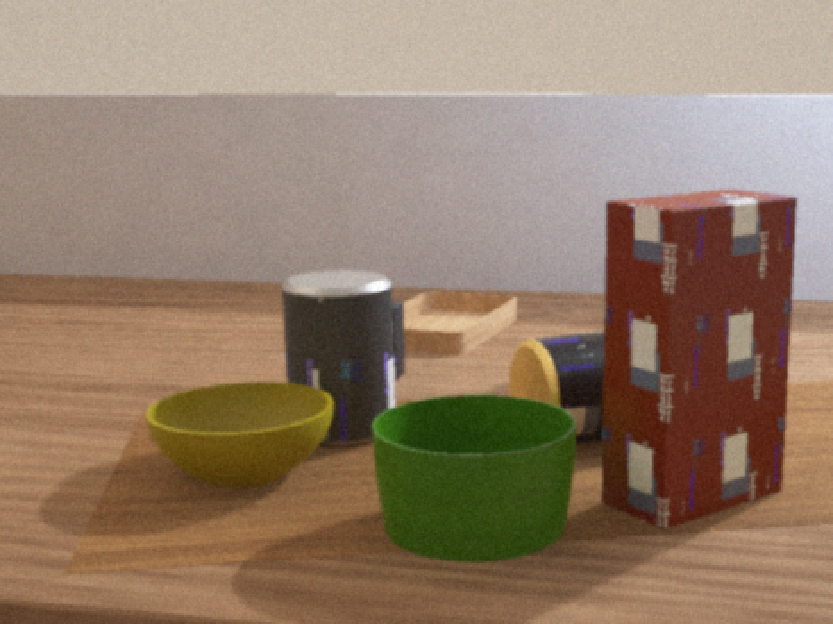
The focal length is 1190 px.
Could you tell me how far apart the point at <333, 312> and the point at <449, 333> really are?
28 cm
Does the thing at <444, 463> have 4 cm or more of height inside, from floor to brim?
yes
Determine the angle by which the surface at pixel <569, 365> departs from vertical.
43°
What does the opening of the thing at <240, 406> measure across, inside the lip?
11 cm
